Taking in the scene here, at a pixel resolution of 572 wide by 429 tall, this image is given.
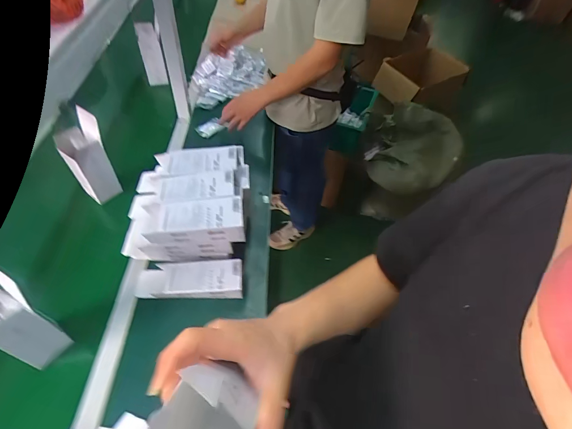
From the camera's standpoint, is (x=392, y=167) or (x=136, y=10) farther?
(x=392, y=167)

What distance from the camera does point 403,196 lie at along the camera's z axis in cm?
160.7

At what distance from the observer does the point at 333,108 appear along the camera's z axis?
104.0 cm

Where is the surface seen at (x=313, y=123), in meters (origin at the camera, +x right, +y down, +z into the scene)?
(0.090, -0.298, 1.060)

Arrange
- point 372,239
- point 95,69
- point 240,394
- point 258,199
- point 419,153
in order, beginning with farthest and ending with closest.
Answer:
point 372,239 > point 419,153 > point 95,69 > point 258,199 > point 240,394

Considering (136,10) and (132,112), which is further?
(132,112)

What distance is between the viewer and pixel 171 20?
2.723 ft

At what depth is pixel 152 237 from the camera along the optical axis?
62.5 centimetres

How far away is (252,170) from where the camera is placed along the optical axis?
1.069 m

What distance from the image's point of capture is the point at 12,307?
20.69 inches

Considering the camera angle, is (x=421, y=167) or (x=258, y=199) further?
(x=421, y=167)

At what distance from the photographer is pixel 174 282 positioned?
0.689 metres

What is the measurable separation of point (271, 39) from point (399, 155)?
0.822m

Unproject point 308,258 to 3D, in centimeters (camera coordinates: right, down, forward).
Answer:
(12.2, 24.0, 176.5)

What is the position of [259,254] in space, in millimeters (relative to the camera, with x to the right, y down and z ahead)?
(-70, 104, 838)

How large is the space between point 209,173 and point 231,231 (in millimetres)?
140

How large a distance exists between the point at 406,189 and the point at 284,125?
80.4 cm

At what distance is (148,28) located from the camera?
100.0 cm

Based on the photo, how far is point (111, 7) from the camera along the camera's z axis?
960 mm

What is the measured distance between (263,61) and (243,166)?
58.4cm

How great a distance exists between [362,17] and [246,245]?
0.619 m

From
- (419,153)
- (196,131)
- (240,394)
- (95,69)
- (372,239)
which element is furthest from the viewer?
(372,239)

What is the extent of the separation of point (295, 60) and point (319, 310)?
1.003 m
